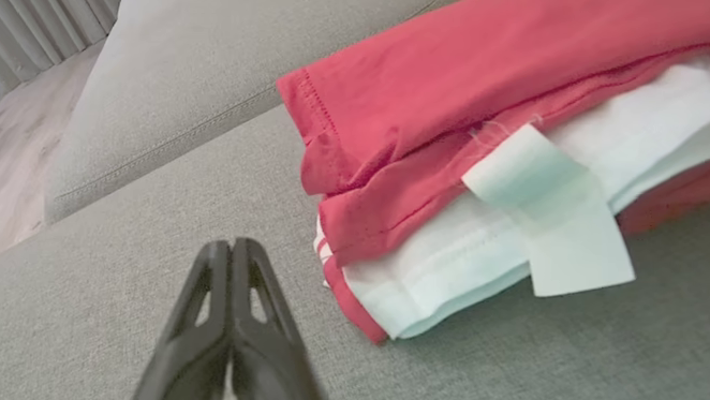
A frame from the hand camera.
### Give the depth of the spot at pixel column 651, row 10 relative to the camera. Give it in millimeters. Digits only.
199

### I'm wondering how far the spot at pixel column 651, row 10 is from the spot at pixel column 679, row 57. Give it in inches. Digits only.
0.9

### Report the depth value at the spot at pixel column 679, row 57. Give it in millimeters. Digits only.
185

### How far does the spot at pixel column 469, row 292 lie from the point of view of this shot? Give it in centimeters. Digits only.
18.4

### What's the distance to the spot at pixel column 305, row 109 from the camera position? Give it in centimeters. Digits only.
26.9

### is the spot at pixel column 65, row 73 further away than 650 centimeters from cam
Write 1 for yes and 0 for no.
0

